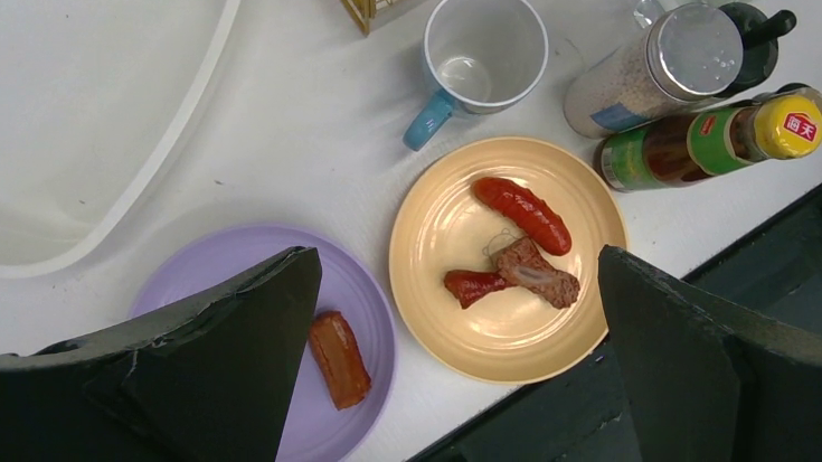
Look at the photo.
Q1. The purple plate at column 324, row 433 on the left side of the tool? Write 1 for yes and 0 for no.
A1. 1

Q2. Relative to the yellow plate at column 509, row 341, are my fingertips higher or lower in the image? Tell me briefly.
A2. The fingertips are higher in the image.

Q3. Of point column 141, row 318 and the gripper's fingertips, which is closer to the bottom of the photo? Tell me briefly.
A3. Point column 141, row 318 is closer to the bottom edge than the gripper's fingertips.

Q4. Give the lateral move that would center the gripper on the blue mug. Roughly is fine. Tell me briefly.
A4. Around 0.02 metres to the right.

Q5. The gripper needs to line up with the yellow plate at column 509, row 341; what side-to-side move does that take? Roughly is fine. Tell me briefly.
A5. My estimate is 0.04 metres to the right.

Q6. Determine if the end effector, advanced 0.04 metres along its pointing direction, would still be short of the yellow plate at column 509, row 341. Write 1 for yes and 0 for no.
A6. 1

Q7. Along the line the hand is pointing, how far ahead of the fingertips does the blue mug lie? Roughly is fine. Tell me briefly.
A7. 0.25 metres along the approach axis.

